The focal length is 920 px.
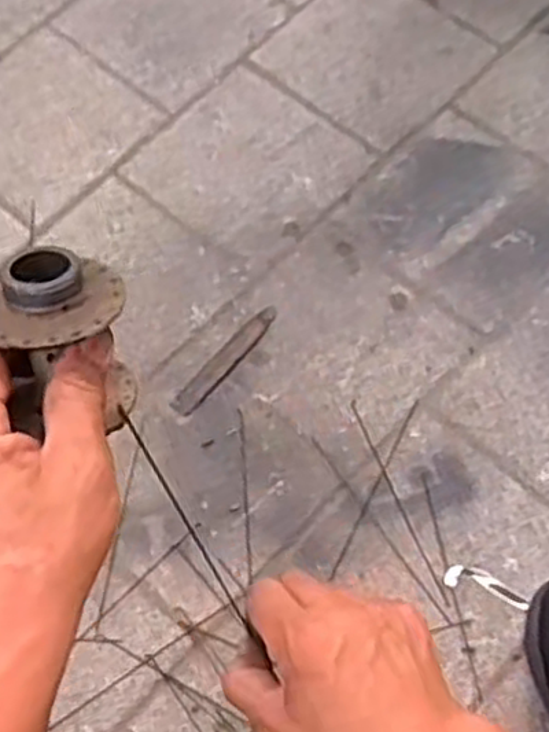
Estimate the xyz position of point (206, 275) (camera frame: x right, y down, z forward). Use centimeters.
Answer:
(-8.7, -10.8, 115.6)

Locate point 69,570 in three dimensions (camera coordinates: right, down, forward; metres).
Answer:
(-0.083, 0.083, 0.359)

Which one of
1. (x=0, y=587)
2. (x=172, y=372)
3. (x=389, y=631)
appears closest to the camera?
(x=0, y=587)

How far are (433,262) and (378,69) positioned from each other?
299 millimetres

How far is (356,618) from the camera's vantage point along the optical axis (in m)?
0.493

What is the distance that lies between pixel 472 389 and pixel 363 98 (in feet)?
1.413

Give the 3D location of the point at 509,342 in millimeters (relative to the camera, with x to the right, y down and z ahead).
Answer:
(272, -22, 1147)

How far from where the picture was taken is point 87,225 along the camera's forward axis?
116.4 cm

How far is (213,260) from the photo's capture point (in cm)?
116.8

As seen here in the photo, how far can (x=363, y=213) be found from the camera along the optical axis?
121.5 cm

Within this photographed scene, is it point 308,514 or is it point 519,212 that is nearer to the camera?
point 308,514

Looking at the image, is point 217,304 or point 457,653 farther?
point 217,304

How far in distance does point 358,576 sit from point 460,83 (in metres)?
0.685

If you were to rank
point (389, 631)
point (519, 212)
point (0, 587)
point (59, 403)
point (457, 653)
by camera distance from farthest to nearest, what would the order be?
point (519, 212), point (457, 653), point (389, 631), point (59, 403), point (0, 587)

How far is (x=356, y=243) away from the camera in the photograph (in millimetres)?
1198

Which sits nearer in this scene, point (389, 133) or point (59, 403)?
point (59, 403)

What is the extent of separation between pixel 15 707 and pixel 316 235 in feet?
3.020

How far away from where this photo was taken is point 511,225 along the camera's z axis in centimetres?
122.4

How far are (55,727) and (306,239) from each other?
2.166 feet

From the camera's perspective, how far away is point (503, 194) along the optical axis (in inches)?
49.01

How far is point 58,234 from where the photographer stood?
1.153 metres

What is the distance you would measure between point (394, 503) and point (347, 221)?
0.374 m

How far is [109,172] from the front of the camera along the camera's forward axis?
1215mm
